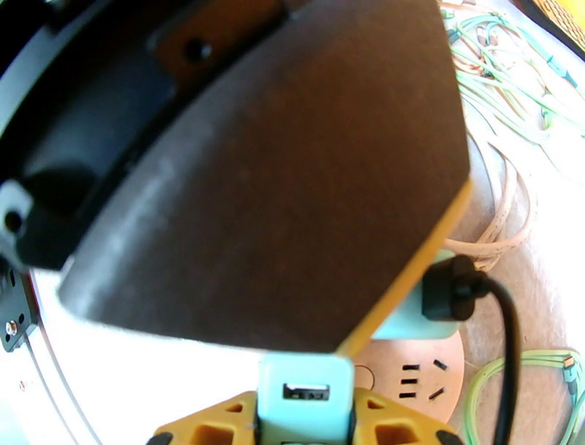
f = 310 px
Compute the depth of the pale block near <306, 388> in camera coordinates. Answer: Along the camera's viewing axis, the pale block near <306, 388> is 7.3 centimetres out.
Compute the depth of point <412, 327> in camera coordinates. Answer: Along the camera's viewing axis, point <412, 327> is 7.6 centimetres out.
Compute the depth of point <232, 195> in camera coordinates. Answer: Along the camera's viewing axis, point <232, 195> is 3.0 centimetres out.
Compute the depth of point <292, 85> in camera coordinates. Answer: Along the camera's viewing axis, point <292, 85> is 2.9 centimetres out.
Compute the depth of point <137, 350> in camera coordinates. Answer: Along the camera's viewing axis, point <137, 350> is 14.9 centimetres out.
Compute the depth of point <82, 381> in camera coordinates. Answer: Along the camera's viewing axis, point <82, 381> is 14.5 centimetres out.
